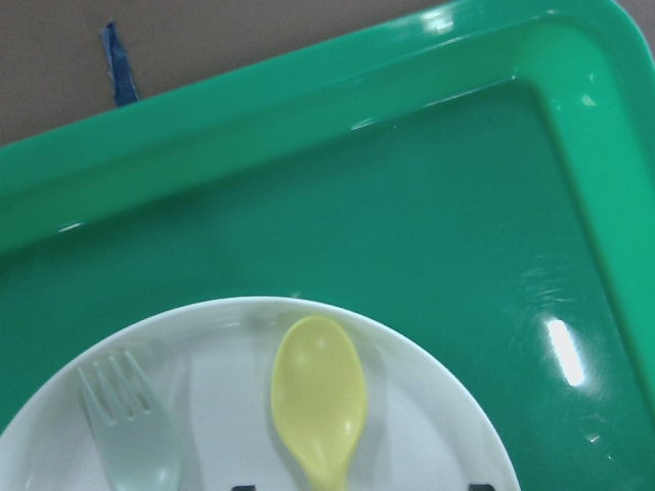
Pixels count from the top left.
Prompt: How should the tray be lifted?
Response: Keep it level so the plate and utensils don't slide.

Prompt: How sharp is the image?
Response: Slightly soft and grainy

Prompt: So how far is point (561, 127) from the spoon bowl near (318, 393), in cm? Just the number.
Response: 14.2

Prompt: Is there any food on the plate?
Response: No, there is no food on the visible part of the plate.

